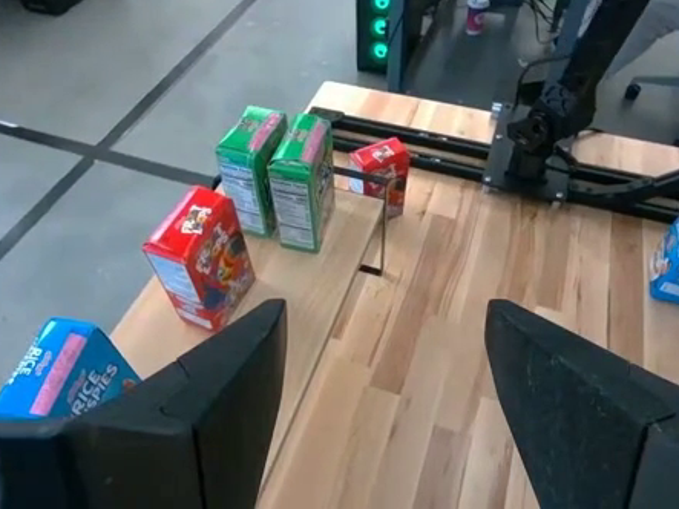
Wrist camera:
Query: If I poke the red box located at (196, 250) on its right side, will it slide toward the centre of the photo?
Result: no
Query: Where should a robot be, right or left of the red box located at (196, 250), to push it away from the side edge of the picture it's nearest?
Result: left
